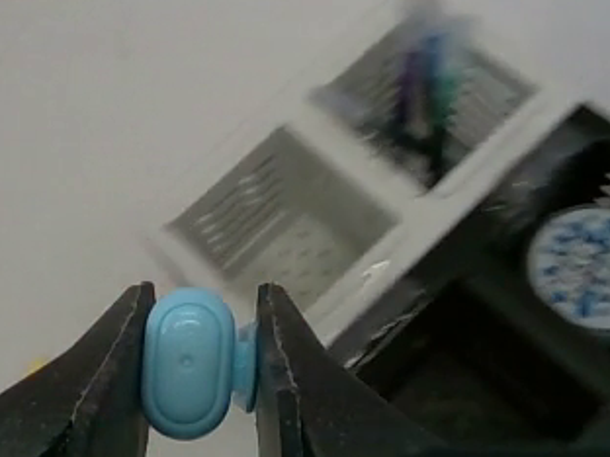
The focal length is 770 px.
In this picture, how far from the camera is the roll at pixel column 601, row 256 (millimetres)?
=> 361 mm
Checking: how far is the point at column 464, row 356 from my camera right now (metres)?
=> 0.404 m
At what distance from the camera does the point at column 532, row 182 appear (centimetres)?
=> 34.0 cm
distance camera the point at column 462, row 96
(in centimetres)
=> 38.8 cm
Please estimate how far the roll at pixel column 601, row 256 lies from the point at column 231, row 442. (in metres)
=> 0.221 m
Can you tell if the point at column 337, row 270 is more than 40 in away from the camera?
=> no
